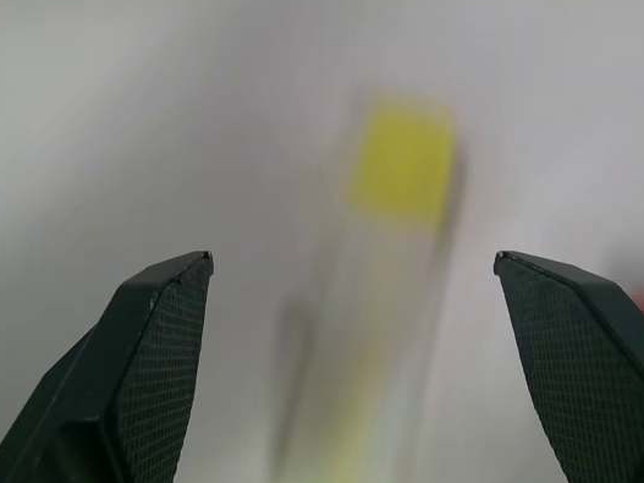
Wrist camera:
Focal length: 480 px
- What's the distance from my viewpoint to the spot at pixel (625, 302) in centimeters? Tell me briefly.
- About 7.2 centimetres.
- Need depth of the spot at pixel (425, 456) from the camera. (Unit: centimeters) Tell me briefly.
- That's 12.0 centimetres.
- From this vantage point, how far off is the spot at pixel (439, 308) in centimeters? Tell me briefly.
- I'd say 13.2 centimetres.
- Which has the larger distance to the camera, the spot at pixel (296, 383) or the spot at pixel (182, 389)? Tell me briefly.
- The spot at pixel (296, 383), it's more distant.
